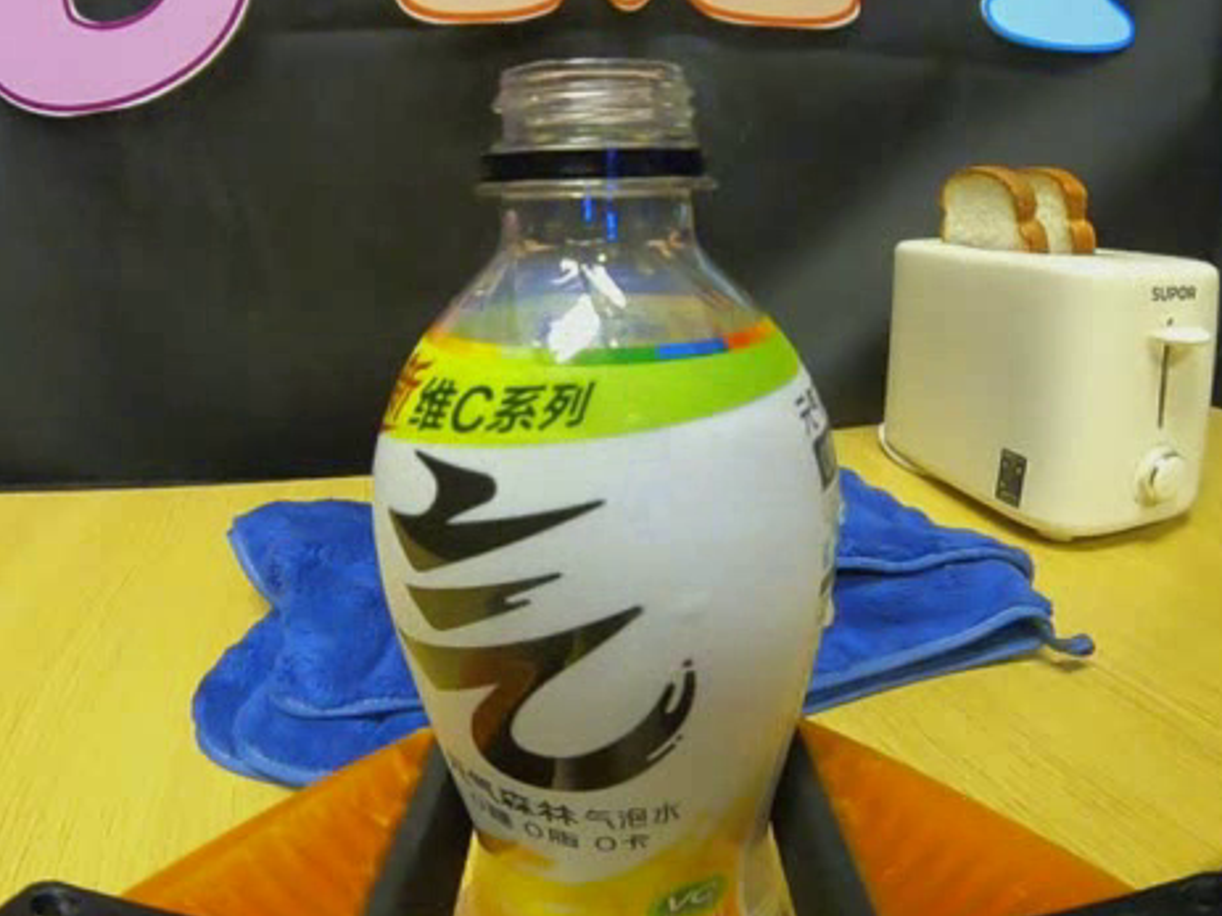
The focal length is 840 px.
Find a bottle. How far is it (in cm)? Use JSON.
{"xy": [597, 463], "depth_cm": 8.3}
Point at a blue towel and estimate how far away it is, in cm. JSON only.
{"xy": [304, 700], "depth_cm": 24.9}
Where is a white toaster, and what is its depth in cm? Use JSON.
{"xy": [1043, 344], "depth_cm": 40.1}
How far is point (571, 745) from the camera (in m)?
0.092
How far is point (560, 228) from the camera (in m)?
0.094
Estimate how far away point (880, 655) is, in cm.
27.9
